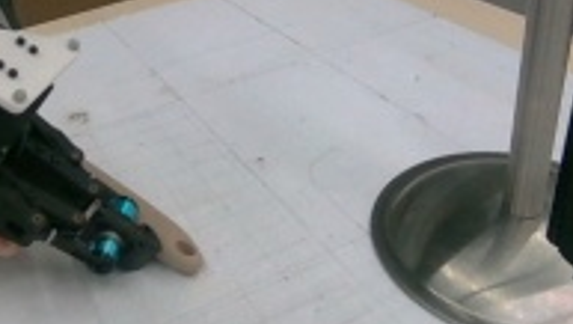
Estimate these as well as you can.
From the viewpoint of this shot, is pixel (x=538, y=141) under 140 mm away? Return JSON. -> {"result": false}
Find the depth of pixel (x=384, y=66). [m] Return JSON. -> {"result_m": 0.534}
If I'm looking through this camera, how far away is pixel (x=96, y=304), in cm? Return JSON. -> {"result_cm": 33.1}
